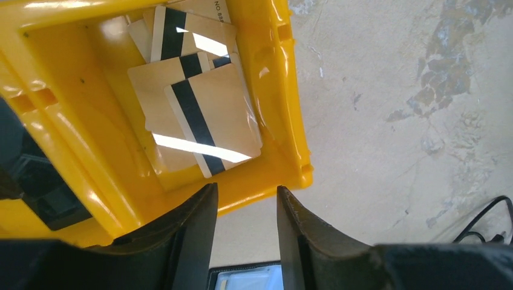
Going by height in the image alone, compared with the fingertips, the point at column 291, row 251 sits lower.
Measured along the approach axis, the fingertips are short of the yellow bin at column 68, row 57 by 39mm.
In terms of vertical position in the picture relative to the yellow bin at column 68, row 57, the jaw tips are further down.
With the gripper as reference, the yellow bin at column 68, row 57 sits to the left.
